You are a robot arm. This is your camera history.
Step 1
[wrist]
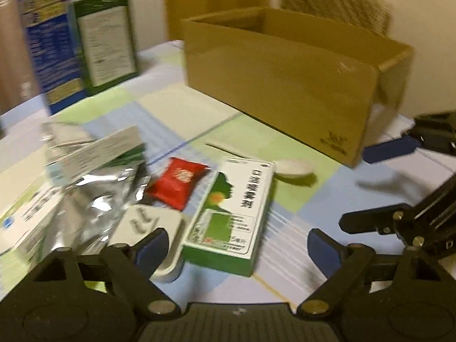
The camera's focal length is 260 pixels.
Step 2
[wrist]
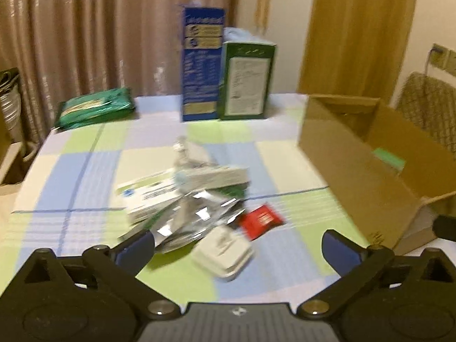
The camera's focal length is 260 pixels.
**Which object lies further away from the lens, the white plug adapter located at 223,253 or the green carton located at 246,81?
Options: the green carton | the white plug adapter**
the green carton

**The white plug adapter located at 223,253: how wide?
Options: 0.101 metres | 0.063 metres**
0.063 metres

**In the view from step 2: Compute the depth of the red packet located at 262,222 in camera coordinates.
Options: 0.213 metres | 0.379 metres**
0.379 metres

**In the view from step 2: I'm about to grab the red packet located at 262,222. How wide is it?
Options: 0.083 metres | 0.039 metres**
0.039 metres

